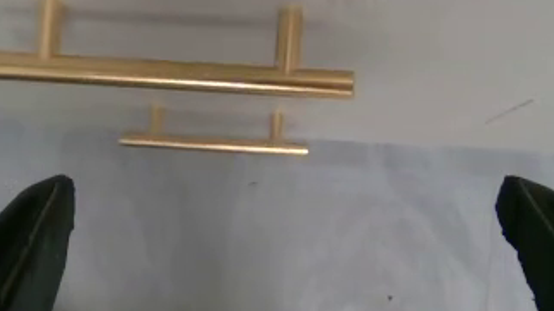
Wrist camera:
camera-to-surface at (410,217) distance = 59.8 cm.
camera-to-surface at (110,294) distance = 59.3 cm.
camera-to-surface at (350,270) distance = 59.5 cm.
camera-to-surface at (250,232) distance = 59.6 cm.
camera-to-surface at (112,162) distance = 60.4 cm.
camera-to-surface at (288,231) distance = 59.7 cm.
